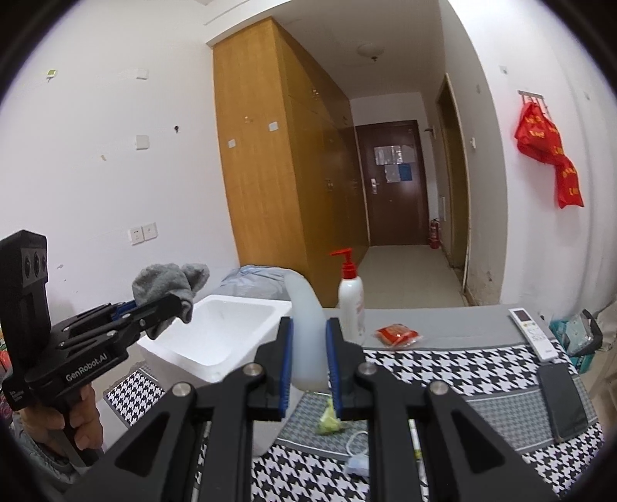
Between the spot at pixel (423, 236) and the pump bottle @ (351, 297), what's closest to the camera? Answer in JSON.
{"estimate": "pump bottle @ (351, 297)"}
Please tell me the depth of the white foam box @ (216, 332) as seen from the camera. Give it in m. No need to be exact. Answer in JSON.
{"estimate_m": 0.39}
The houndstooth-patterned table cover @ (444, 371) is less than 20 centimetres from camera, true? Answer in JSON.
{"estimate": false}
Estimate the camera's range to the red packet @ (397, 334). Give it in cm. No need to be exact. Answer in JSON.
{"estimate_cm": 43}
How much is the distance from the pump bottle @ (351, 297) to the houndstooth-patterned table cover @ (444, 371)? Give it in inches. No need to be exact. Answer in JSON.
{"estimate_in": 9}
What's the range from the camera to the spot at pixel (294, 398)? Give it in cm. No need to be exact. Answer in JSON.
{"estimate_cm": 32}
